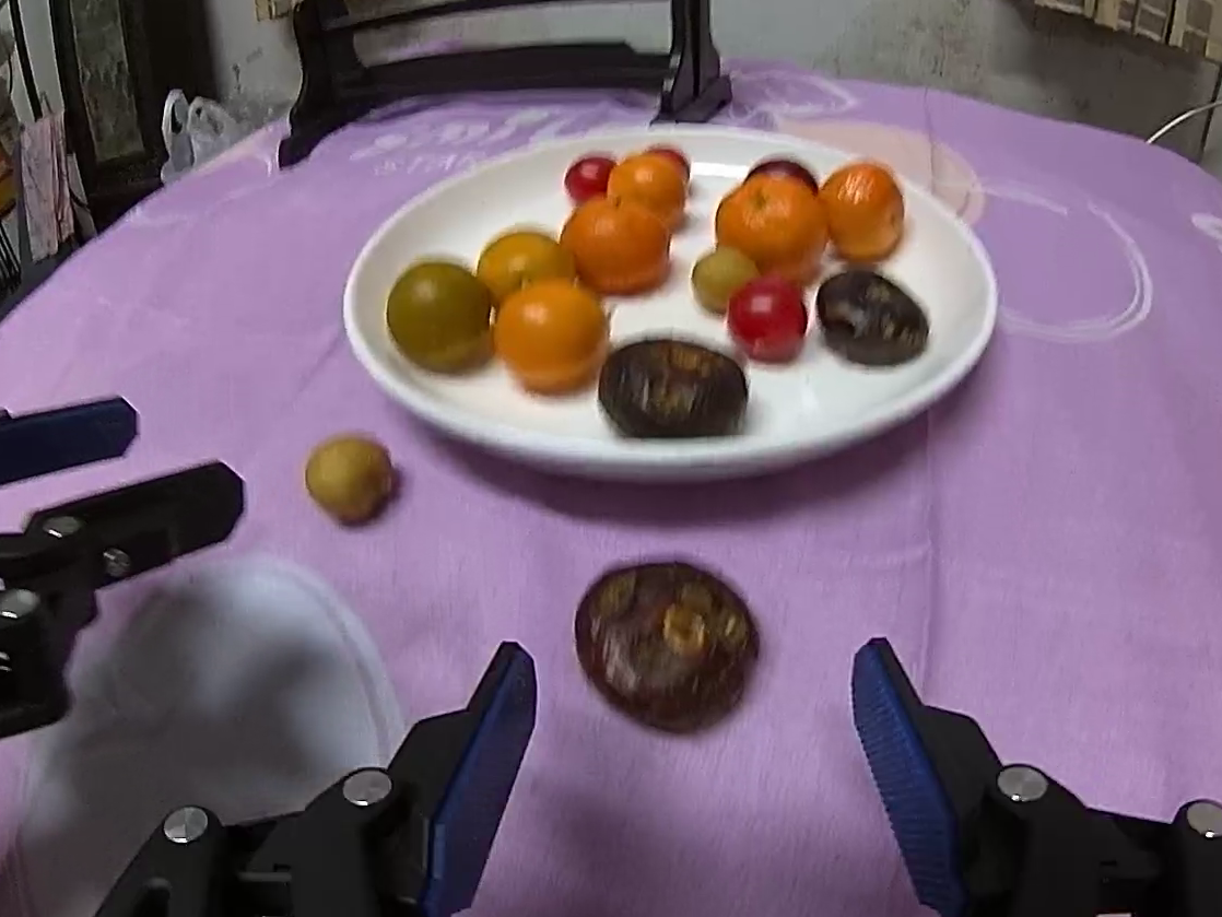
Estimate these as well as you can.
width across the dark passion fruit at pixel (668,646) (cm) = 4.3
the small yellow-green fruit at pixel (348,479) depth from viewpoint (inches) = 7.2
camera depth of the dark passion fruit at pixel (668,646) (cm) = 14.7
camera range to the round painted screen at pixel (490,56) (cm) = 42.7
